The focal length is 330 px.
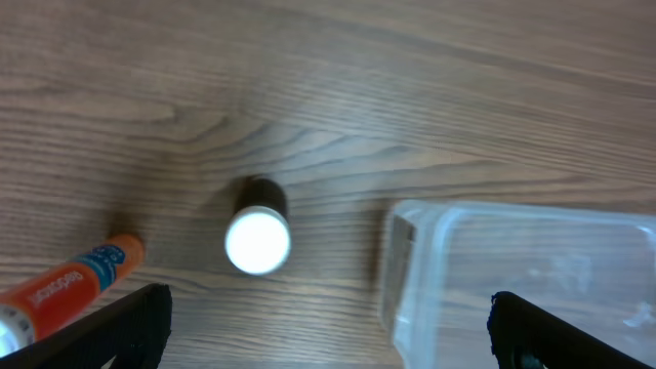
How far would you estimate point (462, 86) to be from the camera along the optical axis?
11.29 inches

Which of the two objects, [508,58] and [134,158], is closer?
[134,158]

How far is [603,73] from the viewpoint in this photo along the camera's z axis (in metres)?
0.31

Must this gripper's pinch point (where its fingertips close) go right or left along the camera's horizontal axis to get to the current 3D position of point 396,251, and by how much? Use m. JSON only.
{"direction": "right", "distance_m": 0.057}

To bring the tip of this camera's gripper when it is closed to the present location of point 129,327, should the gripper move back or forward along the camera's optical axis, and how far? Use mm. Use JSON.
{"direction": "back", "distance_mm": 19}

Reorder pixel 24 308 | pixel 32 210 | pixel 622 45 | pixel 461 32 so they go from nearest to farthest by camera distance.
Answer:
pixel 24 308 → pixel 32 210 → pixel 461 32 → pixel 622 45

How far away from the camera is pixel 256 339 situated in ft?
0.88

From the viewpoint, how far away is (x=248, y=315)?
264mm

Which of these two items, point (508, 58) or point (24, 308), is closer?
point (24, 308)

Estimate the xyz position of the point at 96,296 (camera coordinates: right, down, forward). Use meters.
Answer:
(-0.126, 0.060, 0.178)

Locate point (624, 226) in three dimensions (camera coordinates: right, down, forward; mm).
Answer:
(293, 40, 327)

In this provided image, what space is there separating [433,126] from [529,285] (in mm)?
178

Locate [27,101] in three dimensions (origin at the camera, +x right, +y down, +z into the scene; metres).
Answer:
(-0.209, -0.058, 0.228)

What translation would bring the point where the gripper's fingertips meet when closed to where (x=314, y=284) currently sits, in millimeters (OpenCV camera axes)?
(-12, 47, 177)

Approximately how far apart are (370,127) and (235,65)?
116 millimetres

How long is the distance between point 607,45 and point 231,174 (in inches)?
14.34

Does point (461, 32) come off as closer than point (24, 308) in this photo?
No

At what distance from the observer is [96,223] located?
0.24 metres

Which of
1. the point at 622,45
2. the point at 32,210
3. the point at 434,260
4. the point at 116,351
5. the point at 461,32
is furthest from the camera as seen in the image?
the point at 622,45

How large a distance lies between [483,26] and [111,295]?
1.219 ft

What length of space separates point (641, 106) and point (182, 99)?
1.380ft

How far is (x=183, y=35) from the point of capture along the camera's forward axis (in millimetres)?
244

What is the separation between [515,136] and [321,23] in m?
0.20

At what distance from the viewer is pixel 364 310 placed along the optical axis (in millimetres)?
282

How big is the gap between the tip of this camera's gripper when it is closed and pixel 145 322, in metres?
0.05

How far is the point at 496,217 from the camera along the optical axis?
300 mm

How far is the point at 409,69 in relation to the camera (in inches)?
10.90
